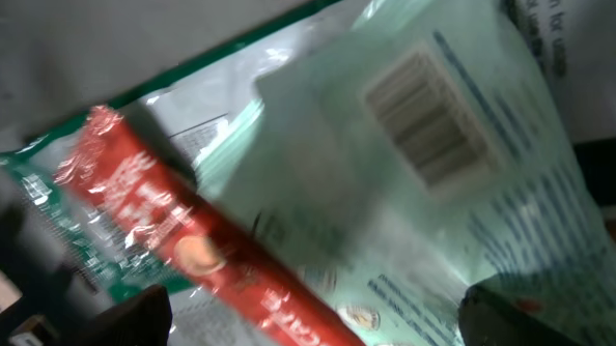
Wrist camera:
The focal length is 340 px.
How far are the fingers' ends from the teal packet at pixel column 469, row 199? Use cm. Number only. 5.1
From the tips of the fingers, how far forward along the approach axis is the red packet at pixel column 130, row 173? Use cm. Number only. 2.6
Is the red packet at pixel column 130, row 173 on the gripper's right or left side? left
